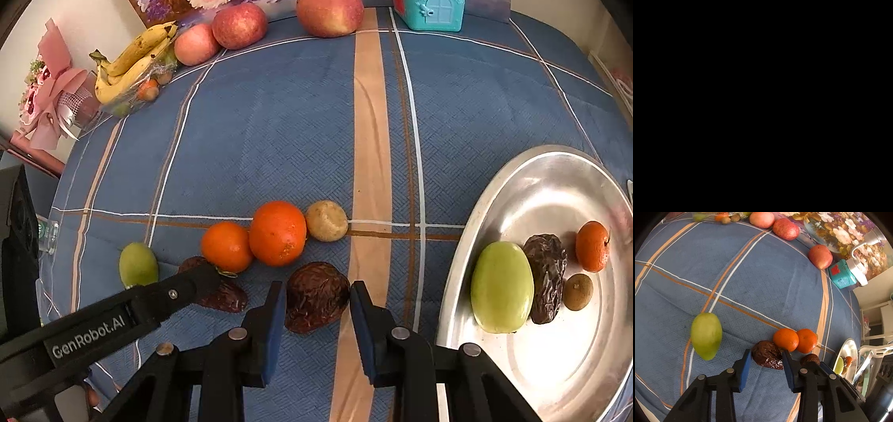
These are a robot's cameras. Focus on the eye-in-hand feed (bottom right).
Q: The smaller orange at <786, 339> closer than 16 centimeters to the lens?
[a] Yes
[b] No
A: a
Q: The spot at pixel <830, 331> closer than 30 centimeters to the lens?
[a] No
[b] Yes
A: b
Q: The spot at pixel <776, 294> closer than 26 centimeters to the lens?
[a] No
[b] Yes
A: b
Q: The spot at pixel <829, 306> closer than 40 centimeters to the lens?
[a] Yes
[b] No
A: a
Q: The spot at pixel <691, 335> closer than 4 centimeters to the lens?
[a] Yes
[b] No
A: b
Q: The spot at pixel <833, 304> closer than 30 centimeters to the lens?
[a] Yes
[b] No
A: a
